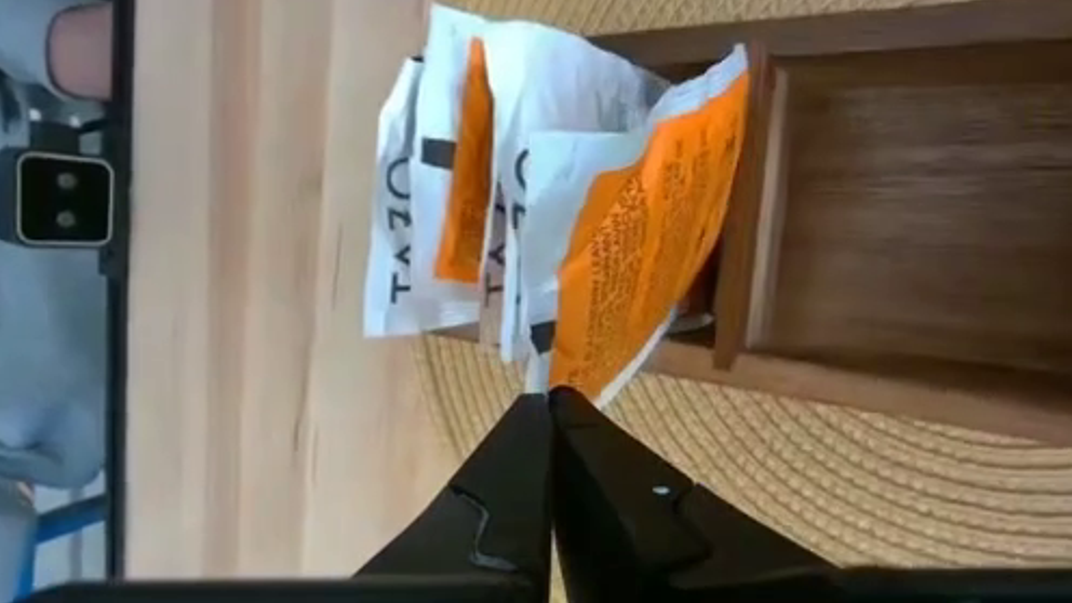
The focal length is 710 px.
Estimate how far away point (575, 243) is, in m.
0.119
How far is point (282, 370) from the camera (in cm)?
30.9
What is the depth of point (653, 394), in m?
0.217
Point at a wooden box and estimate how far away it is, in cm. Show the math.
Location: (952, 288)
Endpoints: (894, 11), (894, 413)
Span in the image = 413 - 11 = 402 px
Actual span ≈ 8.5 cm
Depth = focal length · actual span / span in the image = 710 · 8.5 / 402 = 15.0 cm
